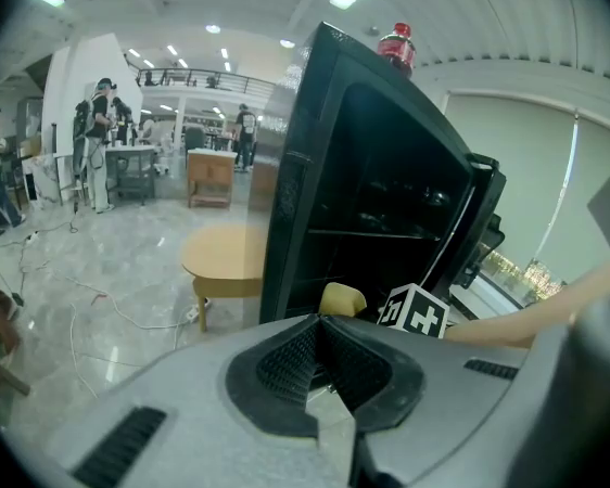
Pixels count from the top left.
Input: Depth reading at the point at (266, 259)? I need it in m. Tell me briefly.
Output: 0.169 meters from the camera.
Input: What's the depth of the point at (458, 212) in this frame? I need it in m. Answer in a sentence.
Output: I'd say 0.255 meters.
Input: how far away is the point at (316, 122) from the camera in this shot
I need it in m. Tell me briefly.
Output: Somewhere near 0.111 meters.
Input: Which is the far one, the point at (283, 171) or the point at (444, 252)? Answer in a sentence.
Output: The farther one is the point at (444, 252).
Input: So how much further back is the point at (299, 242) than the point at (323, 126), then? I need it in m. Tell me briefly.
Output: Roughly 0.051 meters.
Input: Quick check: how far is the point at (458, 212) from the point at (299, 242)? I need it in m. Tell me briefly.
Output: Estimated: 0.338 meters.
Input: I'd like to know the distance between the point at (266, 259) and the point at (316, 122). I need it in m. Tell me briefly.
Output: ~0.137 meters
